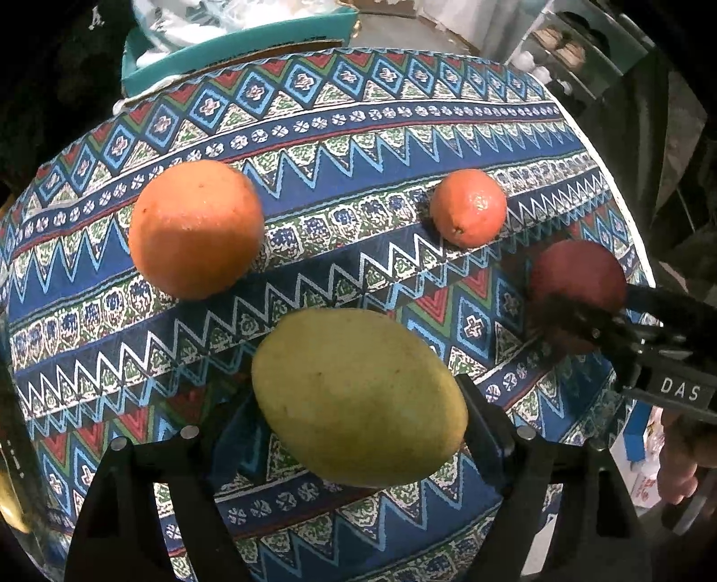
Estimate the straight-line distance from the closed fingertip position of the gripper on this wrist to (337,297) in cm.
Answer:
4.0

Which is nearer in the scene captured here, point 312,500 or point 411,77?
point 312,500

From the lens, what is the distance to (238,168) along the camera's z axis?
141 mm

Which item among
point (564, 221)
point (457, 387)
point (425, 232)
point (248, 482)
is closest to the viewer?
point (457, 387)

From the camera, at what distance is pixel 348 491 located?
0.374 feet

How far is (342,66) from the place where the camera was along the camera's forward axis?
0.16 m

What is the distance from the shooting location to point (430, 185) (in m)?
0.17

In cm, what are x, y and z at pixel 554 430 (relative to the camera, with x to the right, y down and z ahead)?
(13.0, 8.5, 13.2)

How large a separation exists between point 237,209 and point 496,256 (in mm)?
158

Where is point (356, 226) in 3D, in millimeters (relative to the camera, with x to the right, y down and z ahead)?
(0, -43, 152)

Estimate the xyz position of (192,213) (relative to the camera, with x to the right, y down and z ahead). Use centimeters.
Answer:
(-5.9, -3.2, 8.2)

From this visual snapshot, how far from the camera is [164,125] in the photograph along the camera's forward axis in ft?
0.41

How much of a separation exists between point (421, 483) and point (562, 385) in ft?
0.40

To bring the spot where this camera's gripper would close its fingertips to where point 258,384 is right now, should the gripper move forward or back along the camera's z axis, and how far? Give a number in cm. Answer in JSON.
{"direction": "back", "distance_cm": 4.4}

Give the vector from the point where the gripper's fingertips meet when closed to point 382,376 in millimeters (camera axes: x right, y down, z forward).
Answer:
(8, -14, -55)

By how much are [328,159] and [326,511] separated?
0.659 feet

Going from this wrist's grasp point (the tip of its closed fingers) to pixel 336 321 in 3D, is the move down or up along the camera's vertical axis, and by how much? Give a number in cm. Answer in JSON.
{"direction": "up", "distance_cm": 2.8}

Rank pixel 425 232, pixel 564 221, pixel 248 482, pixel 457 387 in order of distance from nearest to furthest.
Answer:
pixel 457 387 < pixel 248 482 < pixel 425 232 < pixel 564 221

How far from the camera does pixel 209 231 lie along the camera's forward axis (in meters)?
0.09

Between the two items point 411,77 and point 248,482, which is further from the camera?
point 411,77

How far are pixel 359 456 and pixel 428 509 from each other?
86mm

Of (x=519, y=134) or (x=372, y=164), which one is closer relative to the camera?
(x=372, y=164)

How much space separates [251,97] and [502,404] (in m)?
0.26

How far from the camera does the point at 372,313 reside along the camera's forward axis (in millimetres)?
99

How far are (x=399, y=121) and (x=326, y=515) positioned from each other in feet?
0.84

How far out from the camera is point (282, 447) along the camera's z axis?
0.382 ft

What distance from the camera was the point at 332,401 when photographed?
0.07 metres
